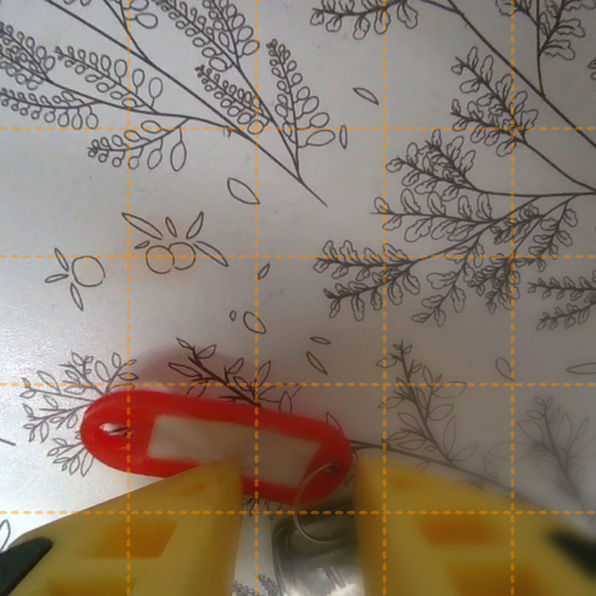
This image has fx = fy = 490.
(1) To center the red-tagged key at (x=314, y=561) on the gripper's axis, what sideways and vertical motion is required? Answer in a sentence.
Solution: The gripper is lined up with the red-tagged key at (x=314, y=561) once it moves 0.004 m to the right and 0.019 m down.
